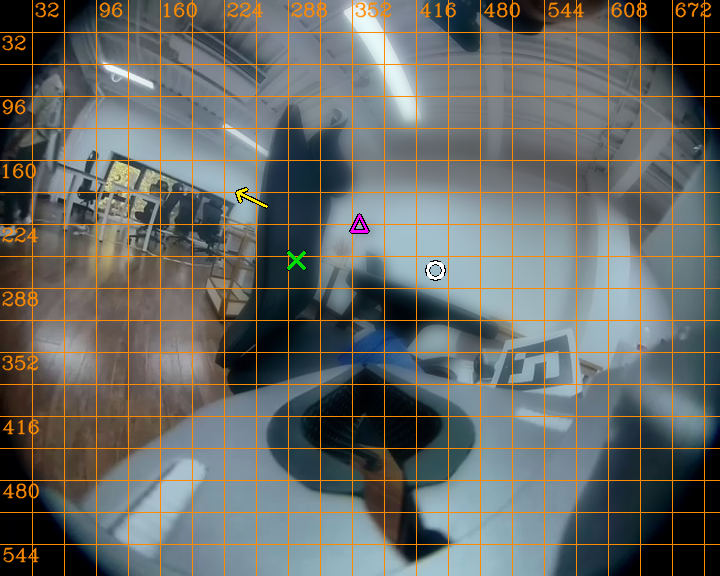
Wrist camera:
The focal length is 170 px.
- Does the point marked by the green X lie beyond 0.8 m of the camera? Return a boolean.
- false
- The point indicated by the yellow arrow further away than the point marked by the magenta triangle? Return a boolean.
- true
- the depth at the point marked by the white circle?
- 1.89 m
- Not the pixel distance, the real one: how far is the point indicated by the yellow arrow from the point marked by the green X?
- 4.96 m
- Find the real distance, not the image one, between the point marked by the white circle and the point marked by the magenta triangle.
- 1.36 m
